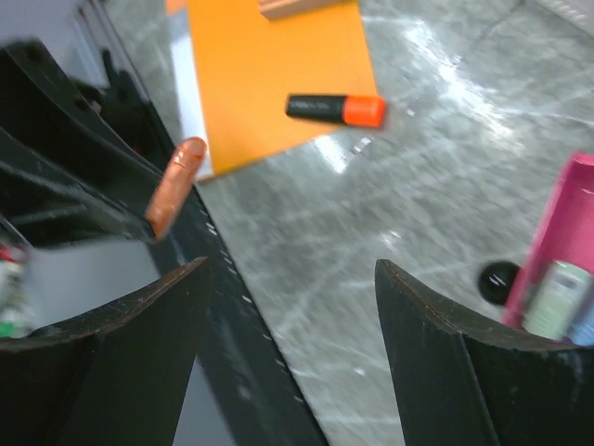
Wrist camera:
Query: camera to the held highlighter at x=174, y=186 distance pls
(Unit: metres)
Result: 0.18 metres
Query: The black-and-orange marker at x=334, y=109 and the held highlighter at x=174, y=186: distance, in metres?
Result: 0.21 metres
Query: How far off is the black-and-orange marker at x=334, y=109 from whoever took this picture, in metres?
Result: 0.35 metres
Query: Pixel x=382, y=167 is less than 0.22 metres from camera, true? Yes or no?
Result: no
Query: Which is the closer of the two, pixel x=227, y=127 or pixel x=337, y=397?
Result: pixel x=337, y=397
